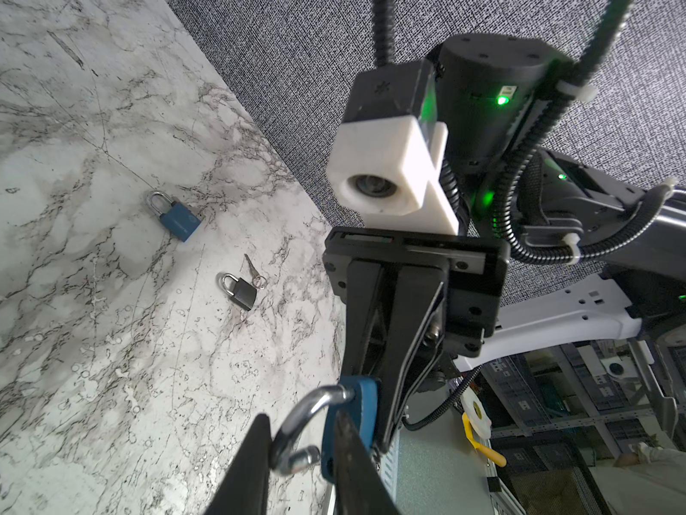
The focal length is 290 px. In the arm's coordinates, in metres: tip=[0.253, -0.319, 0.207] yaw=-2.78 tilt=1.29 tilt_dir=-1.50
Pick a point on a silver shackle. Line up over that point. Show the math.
Silver shackle: at (305, 414)
Where the gripper would land: (97, 485)
Gap right in the image ~ -0.006 m, after correcting for the viewing angle (in raw pixels, the point is right of the landing spot)
Gap up in the image ~ 0.002 m
Image right, in the arm's axes = (cos(yaw), sin(yaw)) = (cos(-2.78), sin(-2.78)) = (-0.935, -0.354)
Image up, in the arm's axes = (-sin(yaw), cos(yaw)) = (0.354, -0.935)
Move = gap right * image right + gap up * image up = -0.006 * (-0.935, -0.354) + 0.002 * (0.354, -0.935) = (0.006, 0.000) m
New position = tip + move = (0.253, -0.319) + (0.006, 0.000) = (0.259, -0.319) m
Distance to move = sqrt(0.006**2 + 0.000**2) = 0.006 m
Lined up already (within 0.02 m)? 0.006 < 0.02, so yes
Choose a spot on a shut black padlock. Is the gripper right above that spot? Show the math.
Shut black padlock: at (242, 290)
Where the gripper would land: (97, 485)
Gap right in the image ~ 0.085 m
Gap up in the image ~ 0.190 m
Image right, in the arm's axes = (cos(yaw), sin(yaw)) = (cos(-2.78), sin(-2.78)) = (-0.935, -0.354)
Image up, in the arm's axes = (-sin(yaw), cos(yaw)) = (0.354, -0.935)
Move = gap right * image right + gap up * image up = 0.085 * (-0.935, -0.354) + 0.190 * (0.354, -0.935) = (-0.012, -0.208) m
New position = tip + move = (0.253, -0.319) + (-0.012, -0.208) = (0.241, -0.527) m
Distance to move = sqrt((-0.012)**2 + (-0.208)**2) = 0.208 m
Lined up (within 0.02 m)? 0.208 >= 0.02, so no
